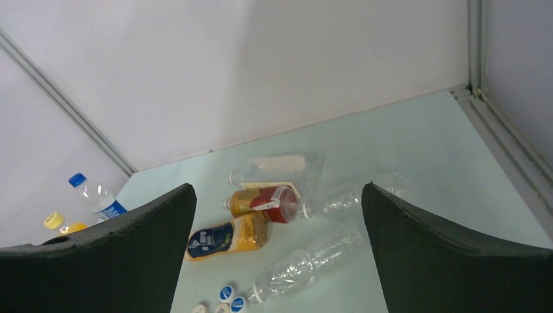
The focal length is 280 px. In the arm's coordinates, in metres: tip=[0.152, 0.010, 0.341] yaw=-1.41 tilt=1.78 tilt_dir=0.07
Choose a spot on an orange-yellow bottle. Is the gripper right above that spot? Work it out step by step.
Orange-yellow bottle: pixel (237, 236)
Spot straight below the gripper: below the image
Offset right in the image ≈ -0.215 m
Offset up in the image ≈ 0.233 m
Image right, in the arm's axes = (cos(yaw), sin(yaw)) = (cos(-1.41), sin(-1.41)) = (0.160, -0.987)
Image up, in the arm's axes = (-sin(yaw), cos(yaw)) = (0.987, 0.160)
Move = offset right * image right + offset up * image up = -0.215 * (0.160, -0.987) + 0.233 * (0.987, 0.160) = (0.196, 0.249) m
Goal = tip + move = (0.152, 0.010) + (0.196, 0.249) = (0.348, 0.259) m
Length of the move = sqrt(0.196^2 + 0.249^2) = 0.317 m
Lined up (within 0.02 m)? 0.317 >= 0.02, so no
